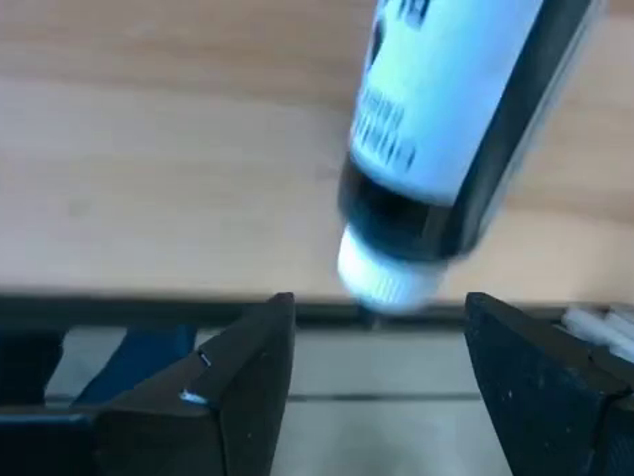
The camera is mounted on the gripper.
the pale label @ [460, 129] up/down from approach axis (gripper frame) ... Up 5 cm.
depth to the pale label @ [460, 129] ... 7 cm.
